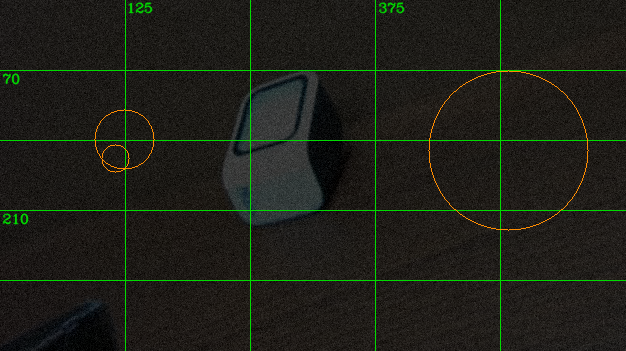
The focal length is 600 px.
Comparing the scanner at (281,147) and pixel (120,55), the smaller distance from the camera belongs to the scanner at (281,147).
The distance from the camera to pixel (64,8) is 69 cm.
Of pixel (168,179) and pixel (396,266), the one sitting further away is pixel (168,179).
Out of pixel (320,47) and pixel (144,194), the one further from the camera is pixel (144,194).
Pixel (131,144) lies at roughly 76 cm from the camera.
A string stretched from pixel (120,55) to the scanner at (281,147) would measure 28 cm.
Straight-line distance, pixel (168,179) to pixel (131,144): 6 cm.
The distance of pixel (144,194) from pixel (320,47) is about 31 cm.
